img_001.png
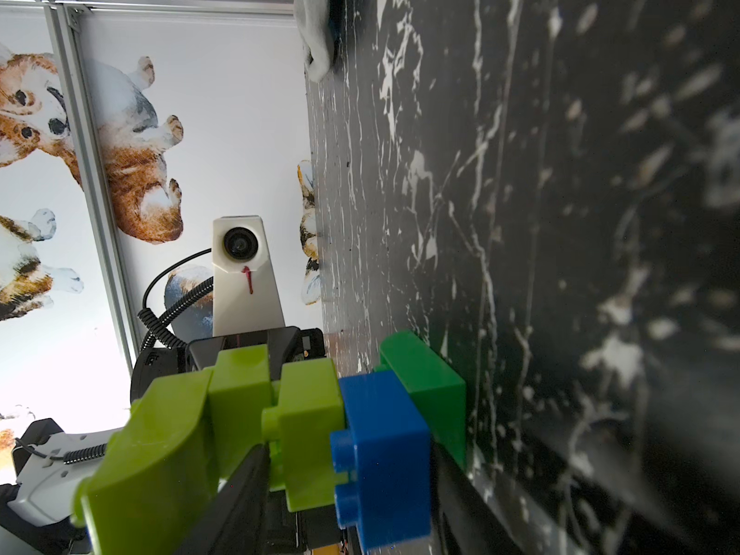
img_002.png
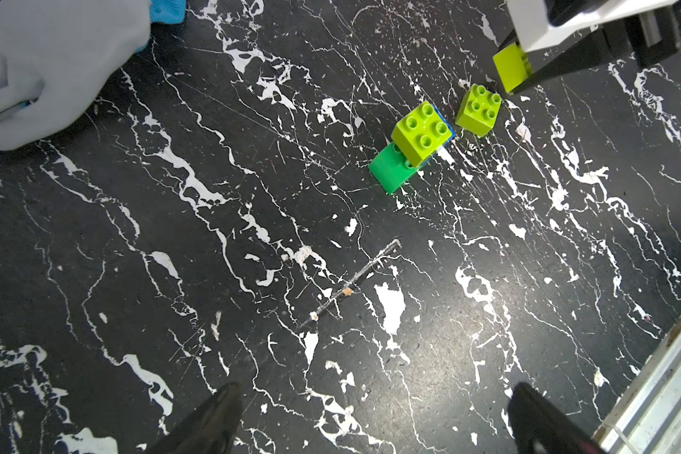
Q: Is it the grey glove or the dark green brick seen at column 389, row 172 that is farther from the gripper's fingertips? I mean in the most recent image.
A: the grey glove
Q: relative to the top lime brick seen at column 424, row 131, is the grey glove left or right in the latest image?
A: left
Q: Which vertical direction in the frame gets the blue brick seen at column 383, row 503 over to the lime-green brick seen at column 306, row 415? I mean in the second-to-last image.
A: up
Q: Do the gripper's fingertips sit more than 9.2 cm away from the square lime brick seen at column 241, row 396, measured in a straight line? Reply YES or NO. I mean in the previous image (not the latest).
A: NO
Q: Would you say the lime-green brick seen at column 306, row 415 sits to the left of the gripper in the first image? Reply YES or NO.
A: YES
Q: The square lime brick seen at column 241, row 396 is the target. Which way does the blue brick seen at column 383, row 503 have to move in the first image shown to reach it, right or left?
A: left
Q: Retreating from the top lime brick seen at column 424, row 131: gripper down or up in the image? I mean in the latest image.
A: down
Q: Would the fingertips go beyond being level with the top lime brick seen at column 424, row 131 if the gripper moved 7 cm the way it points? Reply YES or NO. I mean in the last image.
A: NO
